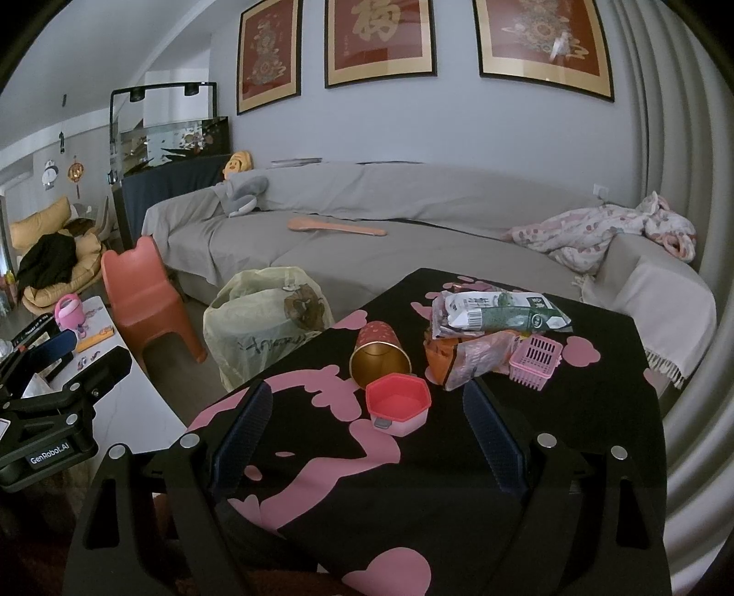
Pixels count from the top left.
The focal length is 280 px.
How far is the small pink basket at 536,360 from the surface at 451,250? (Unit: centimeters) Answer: 61.2 cm
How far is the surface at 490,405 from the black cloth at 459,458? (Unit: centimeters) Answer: 18.9 cm
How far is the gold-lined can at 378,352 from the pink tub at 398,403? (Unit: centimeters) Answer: 6.2 cm
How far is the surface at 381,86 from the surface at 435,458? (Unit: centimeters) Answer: 168.5 cm
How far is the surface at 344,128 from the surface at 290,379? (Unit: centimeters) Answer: 159.0 cm
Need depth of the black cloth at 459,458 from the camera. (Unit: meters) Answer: 0.236 m
